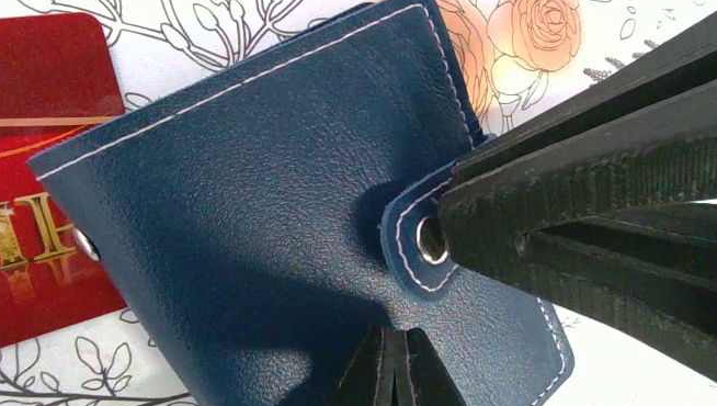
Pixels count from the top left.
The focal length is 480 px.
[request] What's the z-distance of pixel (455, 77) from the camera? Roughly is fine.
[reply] 10 centimetres
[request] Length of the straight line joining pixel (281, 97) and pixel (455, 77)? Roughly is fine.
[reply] 4 centimetres
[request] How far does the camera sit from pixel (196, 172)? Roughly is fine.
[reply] 8 centimetres
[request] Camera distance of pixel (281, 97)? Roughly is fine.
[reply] 8 centimetres
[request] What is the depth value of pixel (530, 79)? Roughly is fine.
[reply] 13 centimetres
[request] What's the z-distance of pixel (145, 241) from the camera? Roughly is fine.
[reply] 8 centimetres
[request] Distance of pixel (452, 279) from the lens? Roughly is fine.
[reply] 10 centimetres
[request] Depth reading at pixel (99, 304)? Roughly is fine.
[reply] 9 centimetres
